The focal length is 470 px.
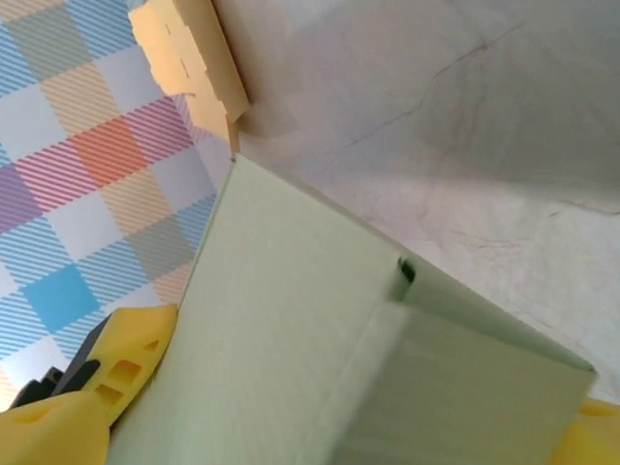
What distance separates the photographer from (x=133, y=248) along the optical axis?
760mm

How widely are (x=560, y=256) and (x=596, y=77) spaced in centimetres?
5.4

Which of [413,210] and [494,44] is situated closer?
[494,44]

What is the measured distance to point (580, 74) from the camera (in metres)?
0.103

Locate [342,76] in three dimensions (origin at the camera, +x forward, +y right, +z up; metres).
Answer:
(0.198, 0.013, 0.066)

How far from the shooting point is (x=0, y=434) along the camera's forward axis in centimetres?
7.1

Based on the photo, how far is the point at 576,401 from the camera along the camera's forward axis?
0.230 feet

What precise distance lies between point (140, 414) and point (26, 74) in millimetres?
666

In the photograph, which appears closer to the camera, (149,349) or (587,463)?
(587,463)

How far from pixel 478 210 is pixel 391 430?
4.42 inches

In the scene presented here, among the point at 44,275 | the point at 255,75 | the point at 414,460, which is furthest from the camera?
the point at 44,275

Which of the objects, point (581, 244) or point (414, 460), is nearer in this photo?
point (414, 460)

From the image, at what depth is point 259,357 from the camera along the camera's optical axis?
9.3 cm

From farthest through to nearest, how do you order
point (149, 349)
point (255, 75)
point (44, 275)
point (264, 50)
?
point (44, 275) → point (255, 75) → point (264, 50) → point (149, 349)

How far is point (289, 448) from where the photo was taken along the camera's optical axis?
2.70 inches

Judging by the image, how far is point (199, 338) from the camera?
14.7 centimetres

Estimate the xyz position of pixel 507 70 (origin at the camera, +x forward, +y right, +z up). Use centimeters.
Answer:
(11.9, 5.0, 4.1)

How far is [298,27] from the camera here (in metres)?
0.212

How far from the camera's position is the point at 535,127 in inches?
4.74

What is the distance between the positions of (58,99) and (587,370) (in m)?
0.780

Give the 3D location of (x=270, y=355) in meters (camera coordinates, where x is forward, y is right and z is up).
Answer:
(0.088, -0.007, -0.023)

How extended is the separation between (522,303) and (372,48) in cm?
10.4

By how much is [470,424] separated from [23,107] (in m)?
0.782
